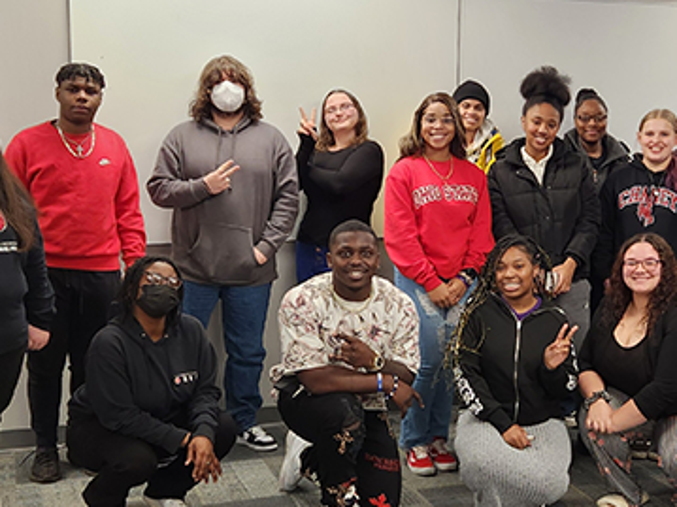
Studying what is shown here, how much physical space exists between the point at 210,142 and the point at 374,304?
125 cm

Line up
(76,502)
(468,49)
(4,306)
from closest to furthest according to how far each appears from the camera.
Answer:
(4,306) → (76,502) → (468,49)

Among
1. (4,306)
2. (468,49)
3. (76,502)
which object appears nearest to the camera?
(4,306)

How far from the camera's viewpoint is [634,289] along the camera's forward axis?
3311 mm

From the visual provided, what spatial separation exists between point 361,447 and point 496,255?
86cm

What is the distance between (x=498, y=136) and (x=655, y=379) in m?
1.62

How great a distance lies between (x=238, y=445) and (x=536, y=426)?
4.81 feet

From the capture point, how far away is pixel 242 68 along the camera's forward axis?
3997 millimetres

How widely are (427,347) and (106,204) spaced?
1.40m

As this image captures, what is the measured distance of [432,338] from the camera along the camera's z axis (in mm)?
3671

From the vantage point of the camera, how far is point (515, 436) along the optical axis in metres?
3.10

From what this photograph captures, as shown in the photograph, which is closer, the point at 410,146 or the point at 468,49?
the point at 410,146

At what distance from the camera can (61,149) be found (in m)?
3.58

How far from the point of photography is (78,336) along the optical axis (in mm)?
3712

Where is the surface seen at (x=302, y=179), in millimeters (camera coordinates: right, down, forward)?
(-163, -338, 4188)

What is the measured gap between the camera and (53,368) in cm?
372

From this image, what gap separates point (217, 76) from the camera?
3937 millimetres

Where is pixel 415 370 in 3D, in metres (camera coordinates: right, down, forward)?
(0.27, 0.41, 3.18)

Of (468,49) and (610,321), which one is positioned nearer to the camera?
(610,321)

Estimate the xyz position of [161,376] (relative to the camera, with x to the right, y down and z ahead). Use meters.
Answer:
(-0.59, 0.41, 3.06)

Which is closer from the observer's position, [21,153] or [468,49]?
[21,153]

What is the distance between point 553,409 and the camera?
10.7ft

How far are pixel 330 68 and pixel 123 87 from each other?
3.19ft
